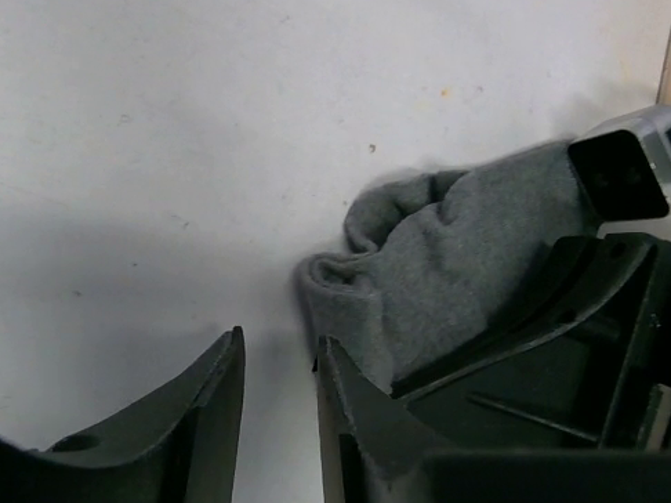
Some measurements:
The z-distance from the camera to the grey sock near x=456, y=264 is 22.3 centimetres.
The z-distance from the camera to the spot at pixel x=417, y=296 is 20.8 centimetres.
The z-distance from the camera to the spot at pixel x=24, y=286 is 13.1 centimetres.
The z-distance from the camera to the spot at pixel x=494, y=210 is 24.1 centimetres.
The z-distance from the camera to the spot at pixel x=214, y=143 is 16.0 centimetres.
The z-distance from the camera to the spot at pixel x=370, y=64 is 19.4 centimetres.
